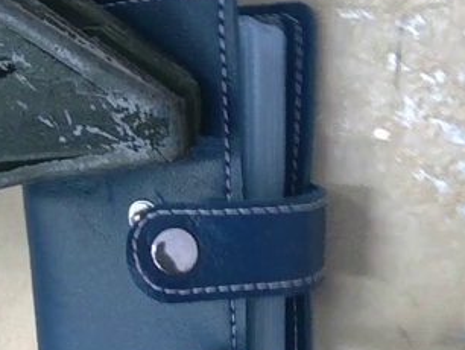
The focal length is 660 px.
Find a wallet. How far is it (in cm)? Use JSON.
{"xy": [177, 244], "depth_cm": 14.0}
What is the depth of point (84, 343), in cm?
17.3
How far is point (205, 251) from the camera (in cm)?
14.1
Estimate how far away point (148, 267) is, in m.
0.139
